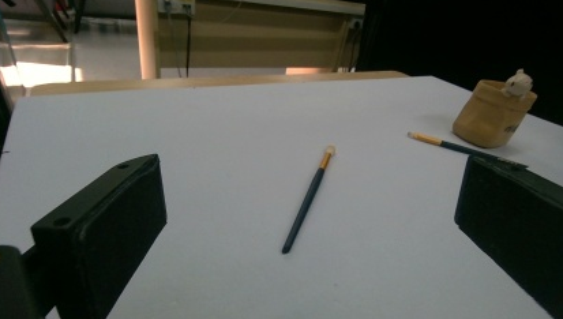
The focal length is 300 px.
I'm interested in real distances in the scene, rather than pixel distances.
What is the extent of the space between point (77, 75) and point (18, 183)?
7.364ft

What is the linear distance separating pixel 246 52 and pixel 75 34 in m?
2.189

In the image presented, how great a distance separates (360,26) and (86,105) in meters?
1.921

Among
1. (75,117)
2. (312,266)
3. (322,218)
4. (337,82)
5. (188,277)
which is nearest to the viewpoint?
(188,277)

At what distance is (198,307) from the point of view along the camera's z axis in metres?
0.161

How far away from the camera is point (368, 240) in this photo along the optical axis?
0.226m

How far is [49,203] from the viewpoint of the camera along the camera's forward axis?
0.666 ft

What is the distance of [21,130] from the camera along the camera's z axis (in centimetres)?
27.1

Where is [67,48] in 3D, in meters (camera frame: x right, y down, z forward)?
(-1.804, -0.937, 2.460)

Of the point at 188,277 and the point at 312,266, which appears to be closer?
the point at 188,277

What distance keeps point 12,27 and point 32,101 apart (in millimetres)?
3461

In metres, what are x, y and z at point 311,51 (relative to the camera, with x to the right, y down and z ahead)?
(0.192, -0.698, 1.903)

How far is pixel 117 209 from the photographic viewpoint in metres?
0.068

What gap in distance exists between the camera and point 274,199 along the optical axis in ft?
0.815

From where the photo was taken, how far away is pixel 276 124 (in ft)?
1.210

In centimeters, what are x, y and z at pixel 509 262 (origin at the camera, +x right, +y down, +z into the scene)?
(5.7, 2.6, 7.4)

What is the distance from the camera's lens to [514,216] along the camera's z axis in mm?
73

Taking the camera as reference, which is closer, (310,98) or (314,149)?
(314,149)

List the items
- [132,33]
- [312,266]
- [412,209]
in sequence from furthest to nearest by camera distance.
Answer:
[132,33], [412,209], [312,266]

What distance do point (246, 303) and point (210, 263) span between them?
0.113 feet

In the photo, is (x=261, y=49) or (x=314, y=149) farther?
(x=261, y=49)

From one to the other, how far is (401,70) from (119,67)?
203.2cm

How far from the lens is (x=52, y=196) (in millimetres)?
209
